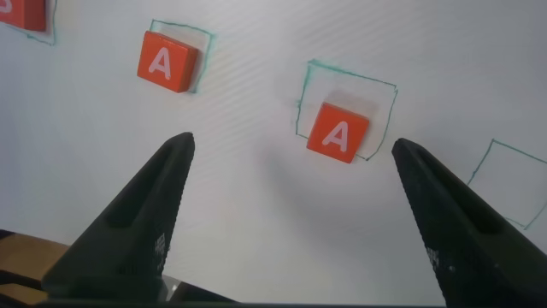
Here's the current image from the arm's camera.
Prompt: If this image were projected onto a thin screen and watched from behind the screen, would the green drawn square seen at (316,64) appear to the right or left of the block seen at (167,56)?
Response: left

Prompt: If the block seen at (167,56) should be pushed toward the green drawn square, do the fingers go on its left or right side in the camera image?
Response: left

